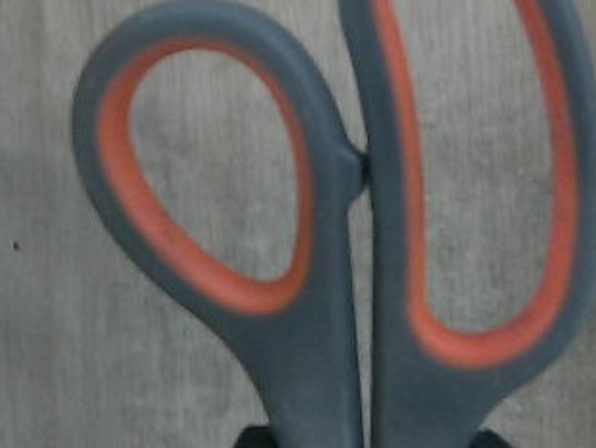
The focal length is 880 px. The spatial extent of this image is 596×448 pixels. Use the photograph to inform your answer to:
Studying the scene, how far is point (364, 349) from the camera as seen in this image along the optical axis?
0.159 meters

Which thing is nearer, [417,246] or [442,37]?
[417,246]

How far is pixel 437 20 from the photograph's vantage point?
0.203 m

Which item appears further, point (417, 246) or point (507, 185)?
point (507, 185)

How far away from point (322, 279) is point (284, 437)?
26 mm

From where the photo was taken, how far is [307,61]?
12.8cm

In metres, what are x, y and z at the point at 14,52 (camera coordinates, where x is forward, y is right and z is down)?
(0.196, -0.063, -0.038)

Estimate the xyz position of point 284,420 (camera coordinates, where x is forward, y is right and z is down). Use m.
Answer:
(0.139, -0.002, 0.030)

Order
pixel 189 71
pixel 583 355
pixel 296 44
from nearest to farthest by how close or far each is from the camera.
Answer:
pixel 296 44 → pixel 189 71 → pixel 583 355

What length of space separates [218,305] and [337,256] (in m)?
0.020

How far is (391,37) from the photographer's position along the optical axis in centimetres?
12.7

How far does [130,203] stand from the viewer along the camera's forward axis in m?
0.133

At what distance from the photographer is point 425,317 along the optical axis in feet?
0.438

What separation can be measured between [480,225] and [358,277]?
0.057 metres

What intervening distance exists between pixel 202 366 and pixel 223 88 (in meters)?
0.066

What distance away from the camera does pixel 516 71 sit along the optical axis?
0.678 ft

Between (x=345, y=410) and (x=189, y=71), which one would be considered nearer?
(x=345, y=410)

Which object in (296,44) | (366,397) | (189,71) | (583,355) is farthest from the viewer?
(583,355)

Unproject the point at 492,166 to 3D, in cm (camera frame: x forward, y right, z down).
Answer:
(21.0, 4.6, -1.4)

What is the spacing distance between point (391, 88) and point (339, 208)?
1.9 centimetres

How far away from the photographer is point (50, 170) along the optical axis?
0.660 feet

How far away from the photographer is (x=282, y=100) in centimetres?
13.0

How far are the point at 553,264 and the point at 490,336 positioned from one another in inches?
0.95
